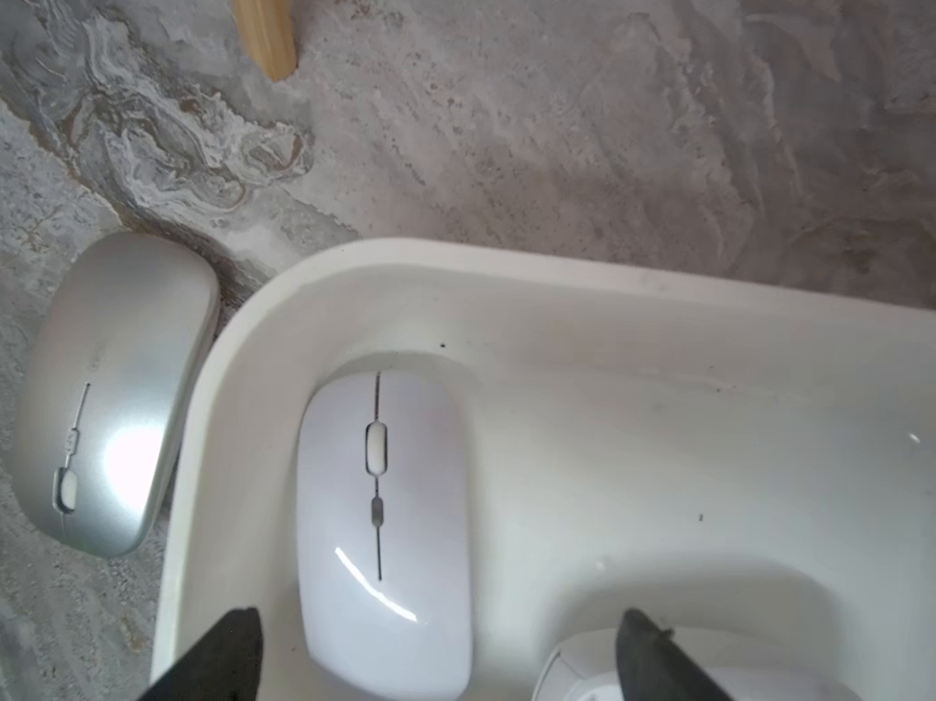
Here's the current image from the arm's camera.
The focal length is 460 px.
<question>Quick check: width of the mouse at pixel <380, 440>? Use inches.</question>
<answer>about 2.2 inches</answer>
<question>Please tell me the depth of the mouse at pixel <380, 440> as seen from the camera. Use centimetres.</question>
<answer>about 14.6 centimetres</answer>
